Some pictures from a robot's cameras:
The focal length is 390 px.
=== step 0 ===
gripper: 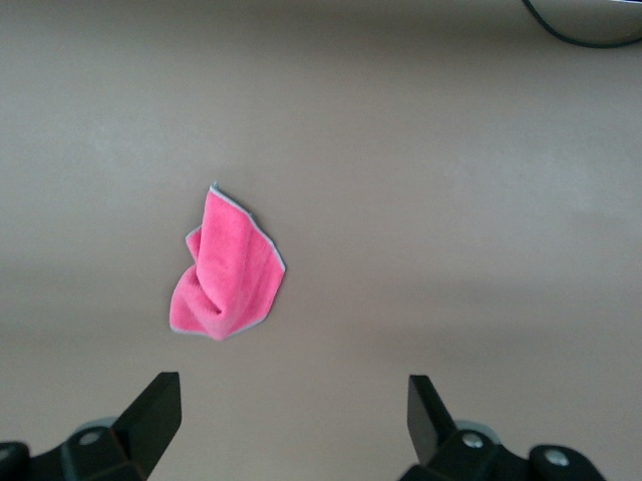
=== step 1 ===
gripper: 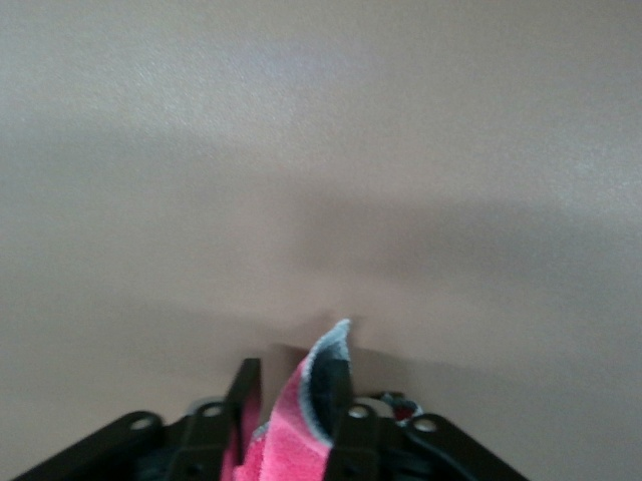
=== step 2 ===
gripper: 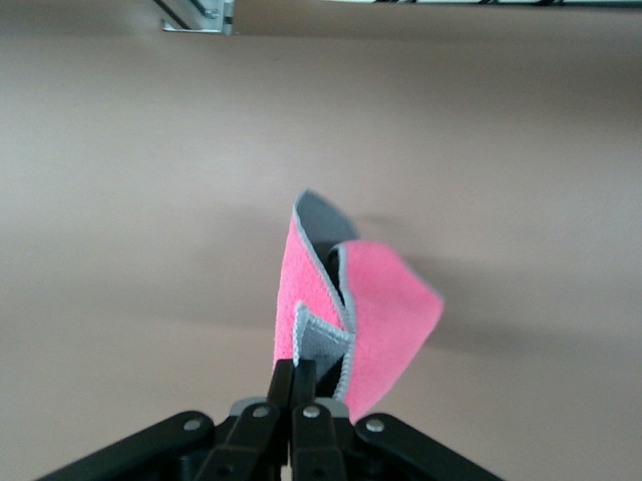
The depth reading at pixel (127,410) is 0.522 meters.
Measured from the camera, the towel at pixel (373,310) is 0.196 meters away.
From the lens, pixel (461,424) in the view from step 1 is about 0.176 meters away.
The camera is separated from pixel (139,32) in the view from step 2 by 0.484 meters.
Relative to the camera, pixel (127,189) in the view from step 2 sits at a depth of 0.500 meters.
